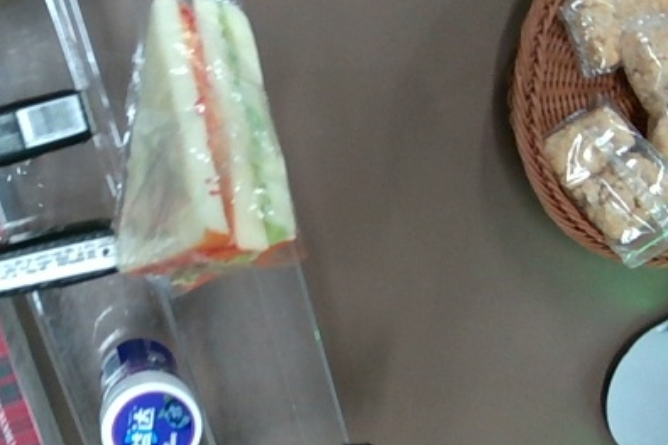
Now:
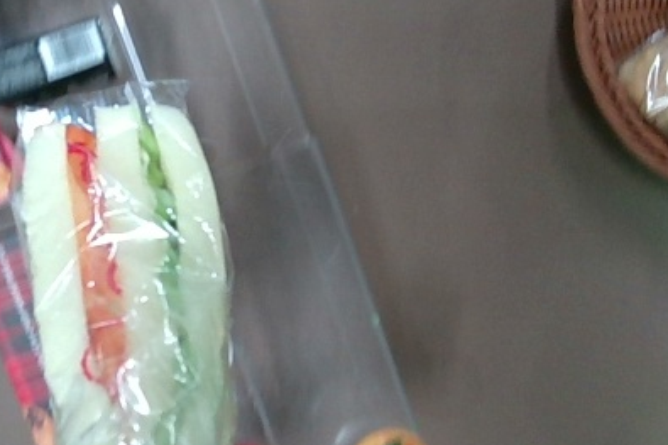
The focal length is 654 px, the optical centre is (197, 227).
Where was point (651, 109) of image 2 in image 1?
[570, 181]
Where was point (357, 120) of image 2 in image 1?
[309, 173]
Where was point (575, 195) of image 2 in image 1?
[498, 249]
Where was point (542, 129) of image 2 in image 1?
[474, 188]
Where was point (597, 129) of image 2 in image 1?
[521, 190]
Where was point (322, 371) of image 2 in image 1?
[263, 407]
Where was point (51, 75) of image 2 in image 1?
[30, 146]
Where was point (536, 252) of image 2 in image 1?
[461, 300]
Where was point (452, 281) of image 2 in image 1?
[386, 325]
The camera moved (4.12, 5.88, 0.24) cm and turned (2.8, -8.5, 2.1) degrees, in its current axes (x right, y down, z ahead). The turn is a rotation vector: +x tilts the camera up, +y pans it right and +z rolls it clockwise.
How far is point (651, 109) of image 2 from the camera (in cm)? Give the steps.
In image 1: (570, 181)
Lens distortion: too large to triangulate
Estimated depth ≈ 45.3 cm
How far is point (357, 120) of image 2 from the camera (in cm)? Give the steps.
In image 1: (309, 173)
Lens distortion: small
Without the rotation = (309, 173) rotated by (-2.8, 8.5, -2.1) degrees = (410, 198)
Disparity in y = 198 - 120 = 78 px
Pixels from centre = 198 - 227 = -29 px
Depth = (focal length · move down - pixels from centre · move ahead) / disparity = (654 · 5.88 - (-29) · 0.24) / 78 = (3845.52 - (-6.96)) / 78 = 3852.48 / 78 = 49.4 cm
